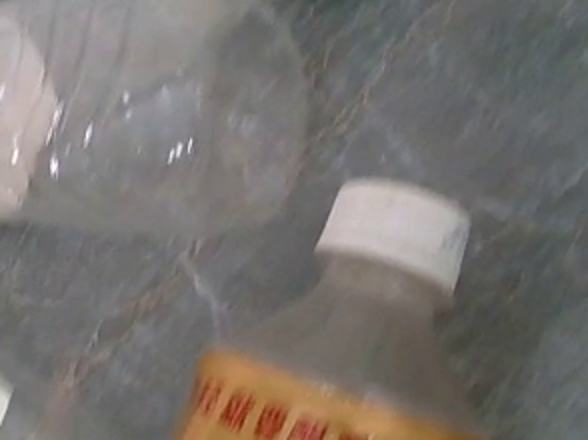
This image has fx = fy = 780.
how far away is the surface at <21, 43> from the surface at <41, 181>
About 1.6 inches.

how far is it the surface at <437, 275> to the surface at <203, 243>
About 3.7 inches.

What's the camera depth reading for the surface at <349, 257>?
About 6.5 inches.

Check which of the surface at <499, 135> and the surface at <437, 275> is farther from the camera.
The surface at <499, 135>.

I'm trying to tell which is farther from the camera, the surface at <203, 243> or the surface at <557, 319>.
The surface at <203, 243>.

